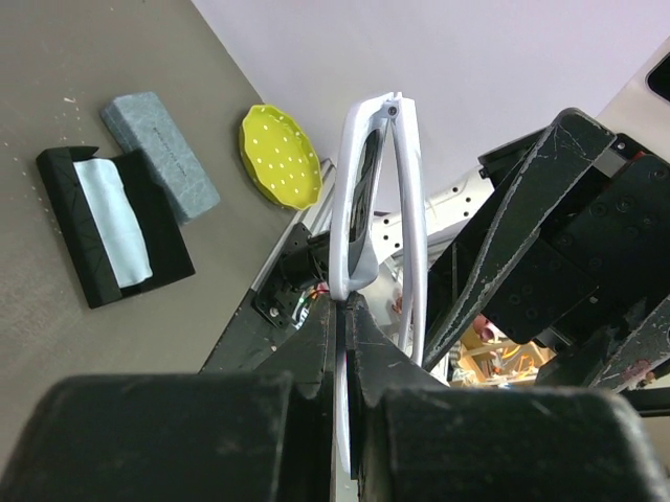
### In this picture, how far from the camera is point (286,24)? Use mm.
703 mm

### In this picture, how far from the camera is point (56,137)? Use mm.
426 mm

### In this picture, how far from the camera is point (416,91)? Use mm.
725 mm

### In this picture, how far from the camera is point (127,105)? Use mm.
468 mm

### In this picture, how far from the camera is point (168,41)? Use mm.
597 mm

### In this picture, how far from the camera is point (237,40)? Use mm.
730 mm

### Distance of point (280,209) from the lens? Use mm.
694 mm

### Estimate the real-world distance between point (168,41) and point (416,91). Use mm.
410 mm

